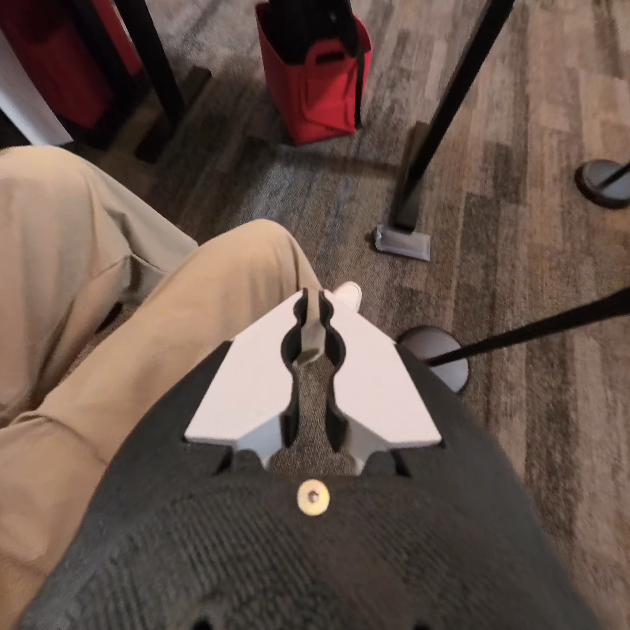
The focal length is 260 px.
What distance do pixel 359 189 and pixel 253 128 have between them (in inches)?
21.23

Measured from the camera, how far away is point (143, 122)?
110.7cm

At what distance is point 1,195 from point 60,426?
0.202 metres

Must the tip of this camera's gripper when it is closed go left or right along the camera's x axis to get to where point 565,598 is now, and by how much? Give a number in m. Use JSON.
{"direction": "right", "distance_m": 0.039}

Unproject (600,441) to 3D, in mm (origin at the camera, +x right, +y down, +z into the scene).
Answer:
(858, 379, 795)

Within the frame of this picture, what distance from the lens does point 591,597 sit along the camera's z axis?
67.1 cm

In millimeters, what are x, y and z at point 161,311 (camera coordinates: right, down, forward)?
(-114, -2, 196)

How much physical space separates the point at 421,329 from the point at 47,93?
155.5cm

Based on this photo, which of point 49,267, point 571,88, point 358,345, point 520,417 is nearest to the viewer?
point 358,345

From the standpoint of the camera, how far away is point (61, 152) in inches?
10.09

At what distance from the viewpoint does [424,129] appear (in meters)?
1.139

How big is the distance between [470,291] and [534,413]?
42.5 centimetres

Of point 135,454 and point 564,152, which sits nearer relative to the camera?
point 135,454

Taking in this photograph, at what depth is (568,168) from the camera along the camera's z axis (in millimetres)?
1152

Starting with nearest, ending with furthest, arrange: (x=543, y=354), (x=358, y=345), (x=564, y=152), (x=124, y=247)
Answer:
(x=358, y=345) < (x=124, y=247) < (x=543, y=354) < (x=564, y=152)

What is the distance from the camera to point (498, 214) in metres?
1.054

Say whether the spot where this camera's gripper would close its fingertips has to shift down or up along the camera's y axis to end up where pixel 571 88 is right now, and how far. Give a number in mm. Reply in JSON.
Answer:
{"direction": "up", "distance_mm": 1119}

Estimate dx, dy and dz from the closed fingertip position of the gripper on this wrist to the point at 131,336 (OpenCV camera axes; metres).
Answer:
(-0.129, 0.030, 0.033)

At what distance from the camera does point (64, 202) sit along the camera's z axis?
9.66 inches

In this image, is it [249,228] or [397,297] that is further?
[397,297]

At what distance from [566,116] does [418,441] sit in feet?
6.353

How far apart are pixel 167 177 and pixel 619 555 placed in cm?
184.1

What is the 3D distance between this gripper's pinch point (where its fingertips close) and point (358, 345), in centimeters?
6.6

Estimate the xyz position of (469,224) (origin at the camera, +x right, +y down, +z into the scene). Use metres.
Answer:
(0.603, -0.354, 1.032)

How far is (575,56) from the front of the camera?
141.0 centimetres

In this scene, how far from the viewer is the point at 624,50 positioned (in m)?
1.452
